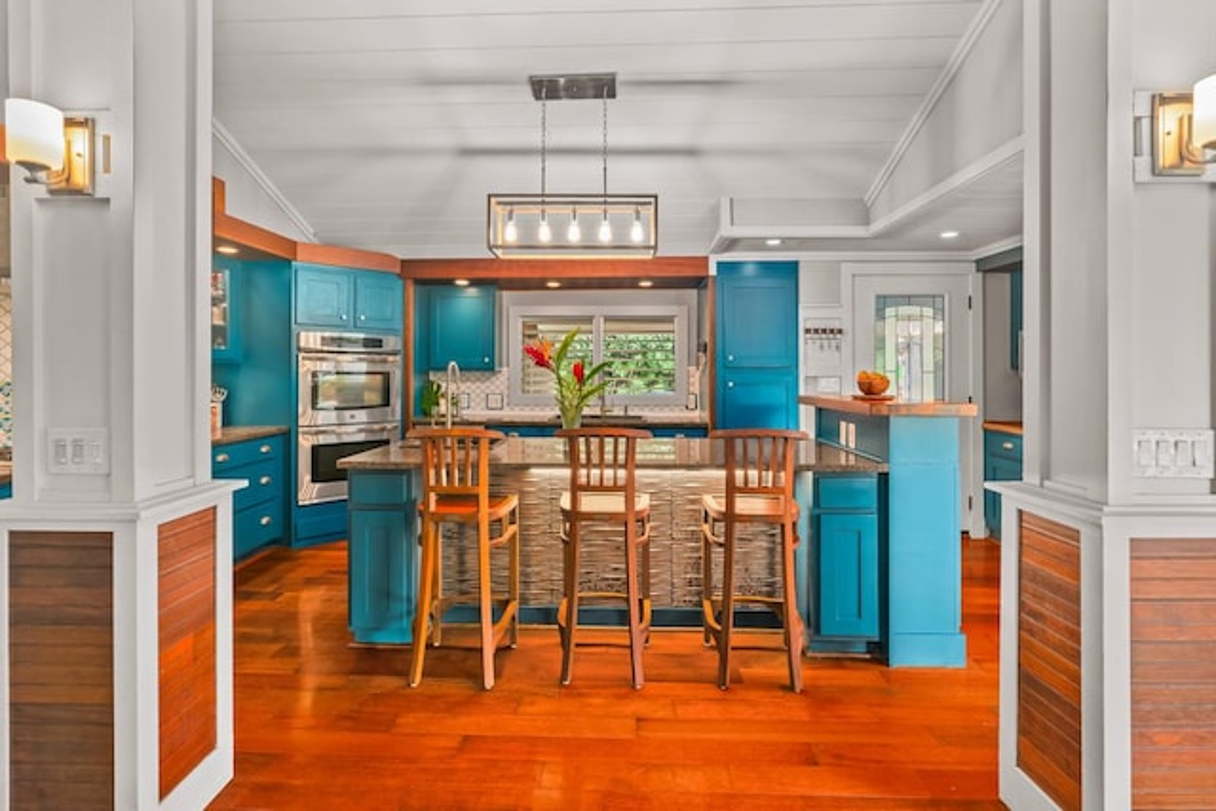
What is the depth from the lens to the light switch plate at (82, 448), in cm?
170.3
